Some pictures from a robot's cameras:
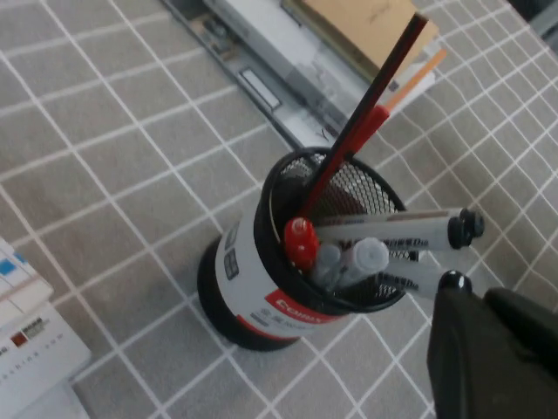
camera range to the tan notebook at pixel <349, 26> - 45 cm
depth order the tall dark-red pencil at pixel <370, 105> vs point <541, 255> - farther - point <541, 255>
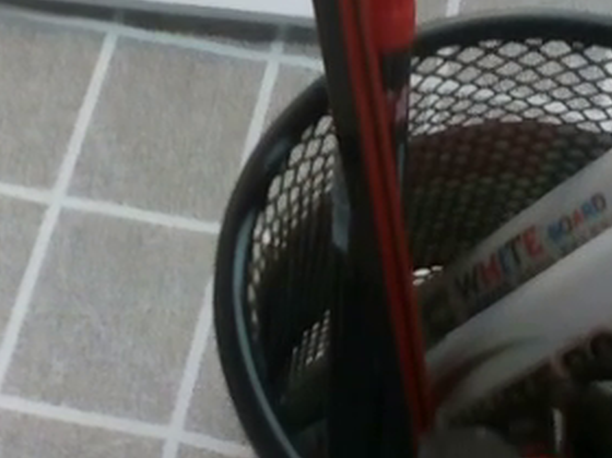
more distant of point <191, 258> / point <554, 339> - point <191, 258>
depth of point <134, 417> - 26 cm
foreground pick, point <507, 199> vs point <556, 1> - point <507, 199>
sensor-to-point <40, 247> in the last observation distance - 28 cm
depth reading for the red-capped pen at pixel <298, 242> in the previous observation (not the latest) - 23 cm
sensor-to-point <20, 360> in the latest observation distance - 27 cm
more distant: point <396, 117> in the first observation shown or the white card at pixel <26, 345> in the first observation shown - point <396, 117> in the first observation shown
